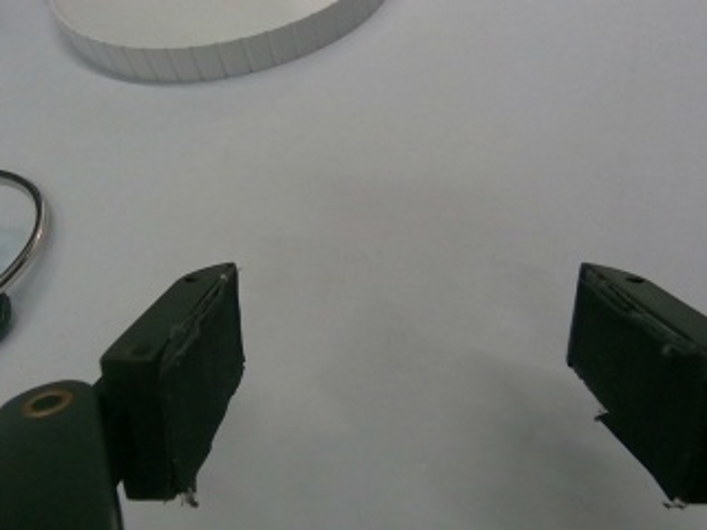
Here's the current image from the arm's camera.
camera to the spot at 637,173 distance pls
I need it in cm. Maybe 15.2 cm.
Depth estimate for the spot at 663,175, please. I need it in cm. That's 15.0 cm.
Please report the distance between the lens and the spot at 7,155. I need it in cm. Somewhere near 18.7 cm.
How far does the camera sit from the spot at 498,433 (cm)? That's 11.4 cm.
Please tell me the depth of the spot at 405,164 as seen from the camera. I need it in cm. The spot at 405,164 sits about 16.4 cm away.
The spot at 175,202 and the spot at 562,497: which one is nearer to the camera? It looks like the spot at 562,497 is nearer.
